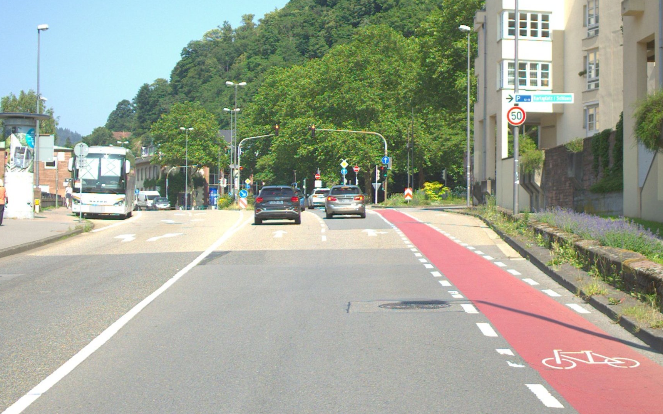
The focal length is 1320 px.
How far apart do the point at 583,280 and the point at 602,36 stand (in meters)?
51.3

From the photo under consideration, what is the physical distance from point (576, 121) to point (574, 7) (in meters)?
6.15

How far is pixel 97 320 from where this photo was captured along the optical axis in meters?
14.7

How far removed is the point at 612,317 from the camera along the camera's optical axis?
14.3m

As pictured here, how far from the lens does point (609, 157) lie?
51638 mm

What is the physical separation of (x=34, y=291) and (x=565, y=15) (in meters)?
56.6

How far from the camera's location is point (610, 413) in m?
8.78

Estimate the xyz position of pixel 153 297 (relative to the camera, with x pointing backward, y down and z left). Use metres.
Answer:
(-17.53, 1.20, 2.37)

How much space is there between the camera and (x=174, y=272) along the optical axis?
883 inches

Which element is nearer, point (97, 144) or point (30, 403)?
point (30, 403)

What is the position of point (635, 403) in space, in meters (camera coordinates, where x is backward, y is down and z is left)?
(-9.19, 1.36, -2.12)

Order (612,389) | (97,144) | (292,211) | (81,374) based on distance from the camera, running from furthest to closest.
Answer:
(97,144), (292,211), (81,374), (612,389)

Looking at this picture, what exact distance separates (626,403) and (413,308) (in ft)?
20.5

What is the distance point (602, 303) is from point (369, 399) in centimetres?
697

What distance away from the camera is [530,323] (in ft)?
45.4

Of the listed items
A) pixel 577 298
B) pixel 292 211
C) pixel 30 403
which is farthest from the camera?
pixel 292 211

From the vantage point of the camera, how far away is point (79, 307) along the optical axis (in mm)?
16286

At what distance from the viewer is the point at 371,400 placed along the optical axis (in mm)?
9253

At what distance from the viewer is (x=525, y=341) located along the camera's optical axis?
12.5 m

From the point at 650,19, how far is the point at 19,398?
3649 cm

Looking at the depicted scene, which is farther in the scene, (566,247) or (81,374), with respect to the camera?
(566,247)

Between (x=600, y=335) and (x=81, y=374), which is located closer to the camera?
(x=81, y=374)

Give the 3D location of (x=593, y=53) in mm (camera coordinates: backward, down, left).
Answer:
(-70007, -8094, -13929)
